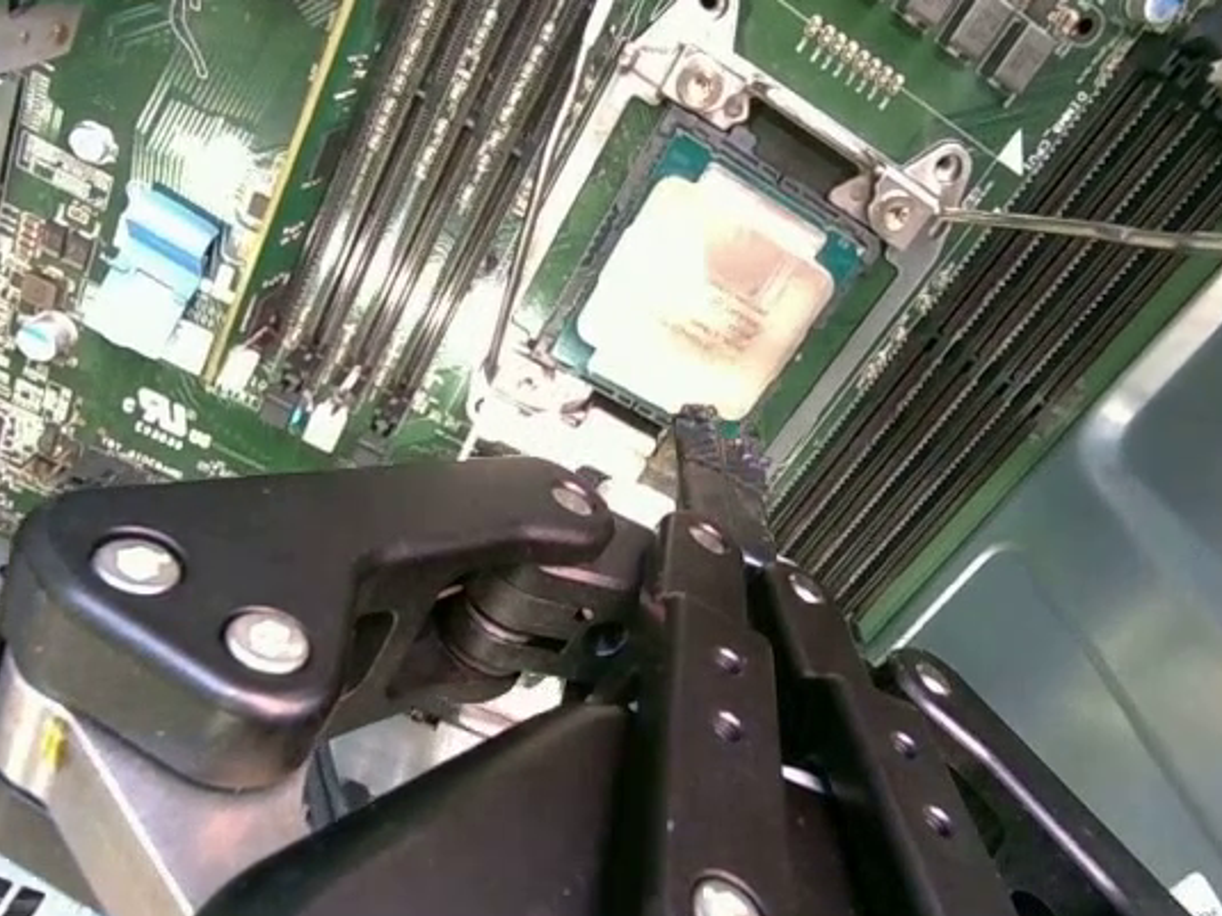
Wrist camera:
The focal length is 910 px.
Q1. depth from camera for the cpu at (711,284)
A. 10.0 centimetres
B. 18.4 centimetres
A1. B

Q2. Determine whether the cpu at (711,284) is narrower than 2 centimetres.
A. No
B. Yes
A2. A

